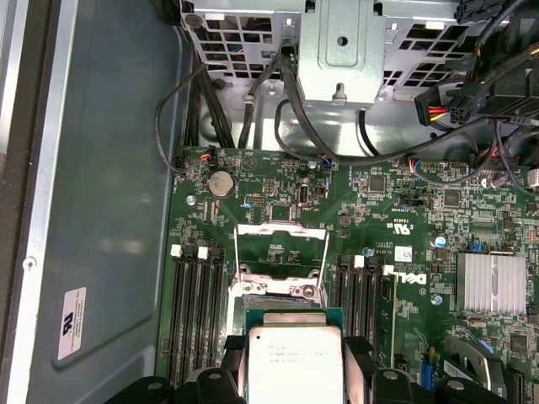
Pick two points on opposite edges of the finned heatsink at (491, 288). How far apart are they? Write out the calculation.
Physical span ≈ 4.2 cm
Edge pixels: (490, 312), (493, 254)
Apparent span = √((493 - 490)² + (312 - 254)²) = 58 px
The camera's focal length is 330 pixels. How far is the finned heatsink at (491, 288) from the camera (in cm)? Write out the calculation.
Distance = focal length × physical span / apparent span = 330 × 4.2 / 58 = 23.9 cm
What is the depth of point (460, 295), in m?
0.245
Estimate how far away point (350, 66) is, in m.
0.188
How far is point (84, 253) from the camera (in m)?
0.160
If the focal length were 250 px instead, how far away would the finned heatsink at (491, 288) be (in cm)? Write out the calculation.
Distance = focal length × physical span / apparent span = 250 × 4.2 / 58 = 18.1 cm
